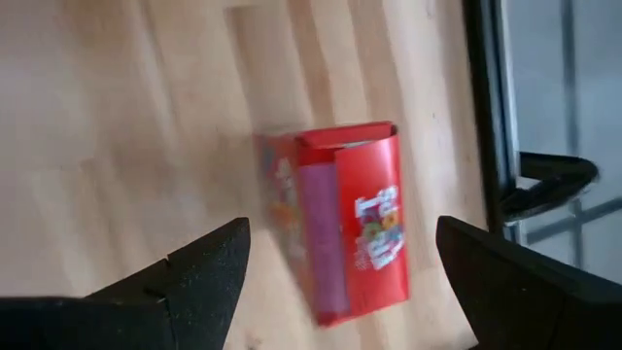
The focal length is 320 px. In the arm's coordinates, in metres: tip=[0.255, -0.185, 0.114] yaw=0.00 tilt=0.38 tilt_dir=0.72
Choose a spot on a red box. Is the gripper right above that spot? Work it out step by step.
Red box: at (328, 166)
Going straight down, the gripper lands at: (337, 221)
Error right in the picture ≈ -0.004 m
Error up in the picture ≈ 0.021 m
Picture right, in the arm's axes = (cos(yaw), sin(yaw)) = (cos(0.00), sin(0.00)) = (1.000, 0.000)
Picture up, in the arm's axes = (-sin(yaw), cos(yaw)) = (0.000, 1.000)
Move = error right · picture right + error up · picture up = -0.004 · (1.000, 0.000) + 0.021 · (0.000, 1.000) = (-0.004, 0.021) m
New position = tip + move = (0.255, -0.185) + (-0.004, 0.021) = (0.251, -0.164) m
Length of the move = √((-0.004)² + 0.021²) = 0.021 m
Lined up (within 0.02 m)? 0.021 ≥ 0.02, so no
